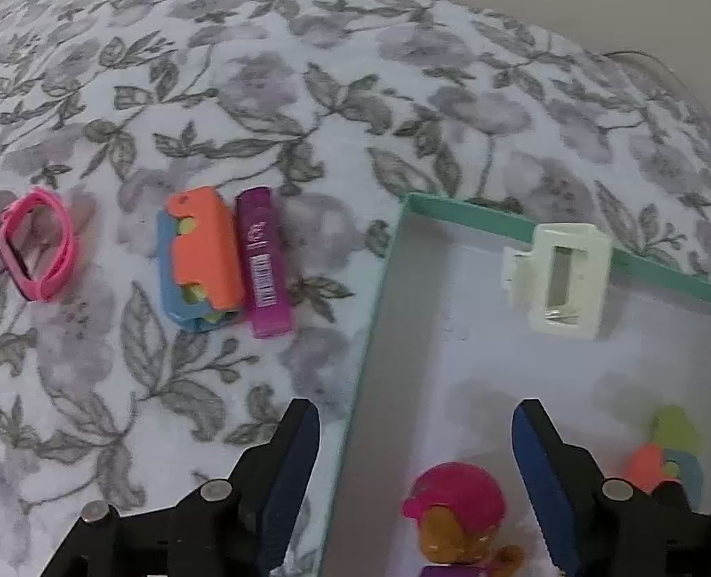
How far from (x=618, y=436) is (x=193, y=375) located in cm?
21.3

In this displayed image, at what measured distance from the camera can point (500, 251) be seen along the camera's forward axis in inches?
8.47

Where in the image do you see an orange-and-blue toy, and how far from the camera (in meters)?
[201, 261], 0.191 meters

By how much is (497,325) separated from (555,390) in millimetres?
44

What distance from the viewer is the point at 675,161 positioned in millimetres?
264

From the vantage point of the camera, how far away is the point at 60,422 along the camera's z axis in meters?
0.175

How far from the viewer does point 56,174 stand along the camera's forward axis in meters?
0.235

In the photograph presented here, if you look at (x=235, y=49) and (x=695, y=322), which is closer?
(x=695, y=322)

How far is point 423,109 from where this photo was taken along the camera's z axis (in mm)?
257

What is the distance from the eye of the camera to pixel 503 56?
29.4 centimetres

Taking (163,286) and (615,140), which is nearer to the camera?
(163,286)

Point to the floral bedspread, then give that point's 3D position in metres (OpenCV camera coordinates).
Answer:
(68, 420), at (-0.150, 0.065, 0.176)

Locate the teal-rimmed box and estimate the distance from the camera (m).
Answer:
(377,309), 0.184 m

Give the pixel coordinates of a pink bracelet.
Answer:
(42, 254)

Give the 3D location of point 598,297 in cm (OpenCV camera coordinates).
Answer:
(11.0, 0.4, 17.1)

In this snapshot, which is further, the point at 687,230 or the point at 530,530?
the point at 687,230

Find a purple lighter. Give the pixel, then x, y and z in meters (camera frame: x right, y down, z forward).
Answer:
(264, 264), at (-0.044, -0.011, 0.202)

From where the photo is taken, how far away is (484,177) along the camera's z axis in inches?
9.40

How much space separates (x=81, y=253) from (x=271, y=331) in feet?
0.429

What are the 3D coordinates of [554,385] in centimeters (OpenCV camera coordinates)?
(9.7, 4.8, 19.0)

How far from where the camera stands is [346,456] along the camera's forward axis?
0.576 ft

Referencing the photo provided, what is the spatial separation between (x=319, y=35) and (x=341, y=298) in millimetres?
221
